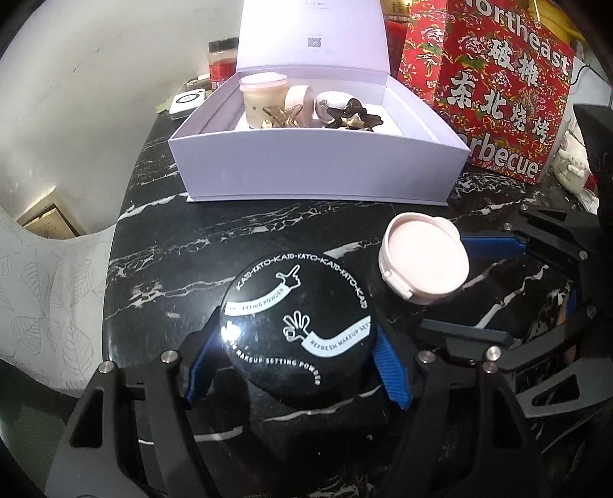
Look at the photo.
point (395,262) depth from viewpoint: 12.0cm.
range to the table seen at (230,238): 15.7cm.
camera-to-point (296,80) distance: 27.6cm.
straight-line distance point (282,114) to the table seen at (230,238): 13.8cm.
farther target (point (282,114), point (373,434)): Point (282,114).
